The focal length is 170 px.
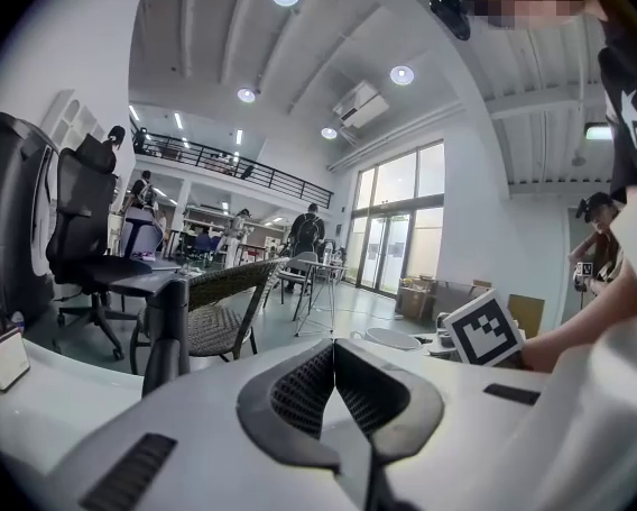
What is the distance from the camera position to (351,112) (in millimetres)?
3644

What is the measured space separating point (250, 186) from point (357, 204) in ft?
12.35

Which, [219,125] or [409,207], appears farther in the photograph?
[219,125]

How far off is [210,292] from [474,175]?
13.914 ft

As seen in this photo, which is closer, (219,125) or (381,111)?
(381,111)

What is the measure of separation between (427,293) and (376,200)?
3608 mm

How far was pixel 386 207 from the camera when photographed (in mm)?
4784

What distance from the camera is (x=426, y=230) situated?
361.8 cm

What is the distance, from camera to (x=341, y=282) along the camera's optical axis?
18.774 ft

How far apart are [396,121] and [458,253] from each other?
4183 millimetres

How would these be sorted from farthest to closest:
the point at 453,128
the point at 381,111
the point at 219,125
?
the point at 219,125 > the point at 381,111 > the point at 453,128

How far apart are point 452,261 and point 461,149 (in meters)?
2.50

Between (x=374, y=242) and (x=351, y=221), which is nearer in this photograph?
(x=374, y=242)

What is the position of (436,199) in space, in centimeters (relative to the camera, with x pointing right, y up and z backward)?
(278.8, 135.5, -341.0)

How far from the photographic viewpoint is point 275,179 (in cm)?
583.1

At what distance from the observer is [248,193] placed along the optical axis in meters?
5.25

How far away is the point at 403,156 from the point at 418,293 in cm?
426.5

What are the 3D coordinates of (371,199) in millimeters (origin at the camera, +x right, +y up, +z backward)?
(1782, 1910, -5434)

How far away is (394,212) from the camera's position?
450.0 centimetres

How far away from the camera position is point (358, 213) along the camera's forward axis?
5.86m

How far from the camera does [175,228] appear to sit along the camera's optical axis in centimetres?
413.6

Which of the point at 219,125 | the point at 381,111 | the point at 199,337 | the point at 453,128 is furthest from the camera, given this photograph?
the point at 219,125

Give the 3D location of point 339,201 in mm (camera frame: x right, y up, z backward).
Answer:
(801, 2130, -6508)
